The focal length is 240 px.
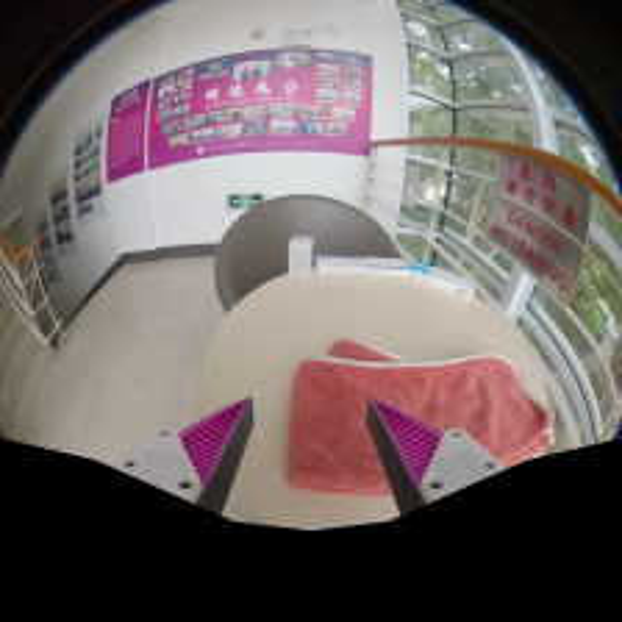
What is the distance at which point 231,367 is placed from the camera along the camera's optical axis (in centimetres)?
30.4

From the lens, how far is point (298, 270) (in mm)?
491

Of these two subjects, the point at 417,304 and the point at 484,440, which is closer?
the point at 484,440

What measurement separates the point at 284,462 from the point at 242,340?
0.629 ft

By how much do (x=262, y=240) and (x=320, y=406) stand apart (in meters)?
0.908

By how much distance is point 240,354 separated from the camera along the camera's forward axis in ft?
1.065

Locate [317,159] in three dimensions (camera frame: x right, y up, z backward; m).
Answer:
(0.058, 1.346, -1.878)

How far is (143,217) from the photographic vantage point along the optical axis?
2.028 metres

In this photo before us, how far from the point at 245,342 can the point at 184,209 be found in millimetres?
2345

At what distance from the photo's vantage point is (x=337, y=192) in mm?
2077

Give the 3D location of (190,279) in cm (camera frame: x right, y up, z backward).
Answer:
(-109.8, 28.2, -200.2)

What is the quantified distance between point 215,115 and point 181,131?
0.362 meters

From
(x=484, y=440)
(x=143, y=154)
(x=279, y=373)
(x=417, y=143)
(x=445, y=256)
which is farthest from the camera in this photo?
(x=143, y=154)

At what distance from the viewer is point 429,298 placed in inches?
18.10

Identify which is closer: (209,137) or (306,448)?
(306,448)

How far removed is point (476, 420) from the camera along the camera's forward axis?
0.216 meters

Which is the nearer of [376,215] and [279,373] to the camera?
[279,373]

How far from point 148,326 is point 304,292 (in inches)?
61.19

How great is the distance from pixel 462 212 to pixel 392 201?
82.2 cm

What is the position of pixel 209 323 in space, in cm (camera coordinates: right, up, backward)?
(-68.5, -9.0, -153.9)

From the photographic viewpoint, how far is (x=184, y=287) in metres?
1.886

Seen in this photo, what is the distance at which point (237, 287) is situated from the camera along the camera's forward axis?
35.52 inches

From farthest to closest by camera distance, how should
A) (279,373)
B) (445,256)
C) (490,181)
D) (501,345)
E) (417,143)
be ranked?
(490,181) → (417,143) → (445,256) → (501,345) → (279,373)
